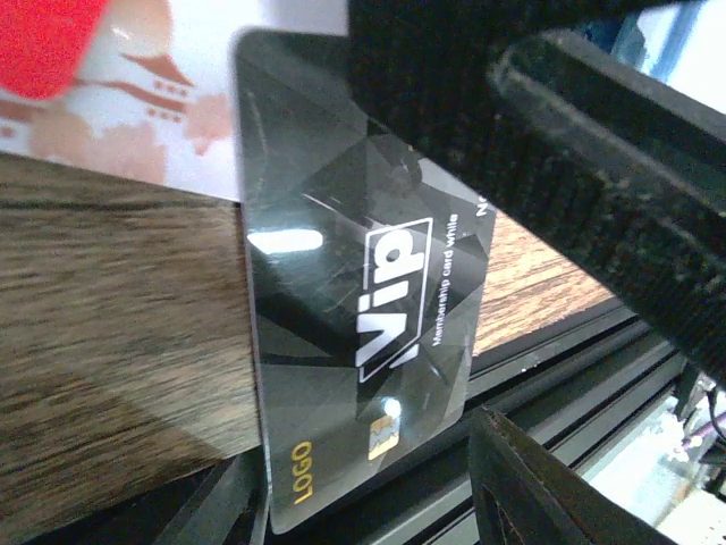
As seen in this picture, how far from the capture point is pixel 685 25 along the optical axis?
86mm

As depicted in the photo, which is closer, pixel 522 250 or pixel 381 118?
pixel 381 118

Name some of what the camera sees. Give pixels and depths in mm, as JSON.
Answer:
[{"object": "dark grey VIP card", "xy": [353, 329], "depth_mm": 78}]

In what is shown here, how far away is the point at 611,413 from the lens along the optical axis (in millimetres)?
210

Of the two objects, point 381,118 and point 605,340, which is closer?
point 381,118

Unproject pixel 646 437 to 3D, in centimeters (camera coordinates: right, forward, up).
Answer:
(17.5, 27.6, -10.1)

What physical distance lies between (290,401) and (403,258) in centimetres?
3.1

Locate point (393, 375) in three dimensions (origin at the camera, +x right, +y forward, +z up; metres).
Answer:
(0.005, 0.090, -0.020)

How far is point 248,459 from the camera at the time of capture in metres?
0.078

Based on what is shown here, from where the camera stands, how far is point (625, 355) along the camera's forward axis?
0.214 m

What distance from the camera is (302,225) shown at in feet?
0.206

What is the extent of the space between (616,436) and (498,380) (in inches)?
4.72

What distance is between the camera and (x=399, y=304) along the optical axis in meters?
0.083

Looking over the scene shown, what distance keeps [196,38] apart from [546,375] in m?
0.179

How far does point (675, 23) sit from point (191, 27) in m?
0.090

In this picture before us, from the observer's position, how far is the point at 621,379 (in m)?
0.203

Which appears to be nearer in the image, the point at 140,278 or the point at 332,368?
the point at 140,278

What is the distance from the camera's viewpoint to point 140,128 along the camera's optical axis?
0.150ft
